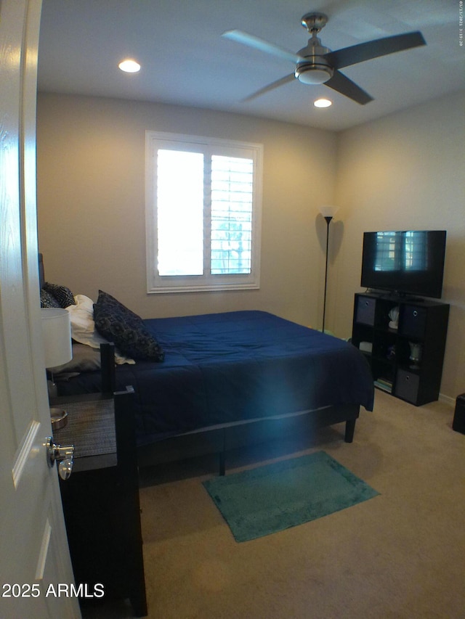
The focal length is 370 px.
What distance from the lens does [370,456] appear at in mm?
2652

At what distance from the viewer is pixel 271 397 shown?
7.93ft

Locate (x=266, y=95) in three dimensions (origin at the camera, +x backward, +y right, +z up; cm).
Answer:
(-355, 32, 205)

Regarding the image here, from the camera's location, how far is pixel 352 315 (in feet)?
15.4

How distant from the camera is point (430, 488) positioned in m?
2.31

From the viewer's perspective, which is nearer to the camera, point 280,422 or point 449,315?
point 280,422

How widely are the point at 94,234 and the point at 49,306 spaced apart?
65.7 inches

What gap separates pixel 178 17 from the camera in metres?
2.27

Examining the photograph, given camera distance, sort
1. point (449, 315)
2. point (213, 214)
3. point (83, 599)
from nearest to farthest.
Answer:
1. point (83, 599)
2. point (449, 315)
3. point (213, 214)

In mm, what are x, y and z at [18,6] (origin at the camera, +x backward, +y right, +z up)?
(-676, -389, 551)

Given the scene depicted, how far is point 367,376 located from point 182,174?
278cm

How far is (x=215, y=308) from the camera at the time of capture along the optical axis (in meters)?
4.40

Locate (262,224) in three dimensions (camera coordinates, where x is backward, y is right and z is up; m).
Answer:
(-4.46, 0.36, 1.02)

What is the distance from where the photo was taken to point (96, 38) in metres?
2.54

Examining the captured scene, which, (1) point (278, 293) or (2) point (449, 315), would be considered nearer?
(2) point (449, 315)

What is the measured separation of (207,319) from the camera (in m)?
3.83

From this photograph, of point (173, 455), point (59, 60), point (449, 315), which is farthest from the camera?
point (449, 315)

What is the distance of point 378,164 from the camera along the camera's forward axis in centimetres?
418

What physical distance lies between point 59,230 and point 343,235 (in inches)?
130

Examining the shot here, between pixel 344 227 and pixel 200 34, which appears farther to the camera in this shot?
pixel 344 227

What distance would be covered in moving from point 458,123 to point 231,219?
7.67 feet

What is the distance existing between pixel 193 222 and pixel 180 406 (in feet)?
8.09

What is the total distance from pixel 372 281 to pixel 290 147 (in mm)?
1901
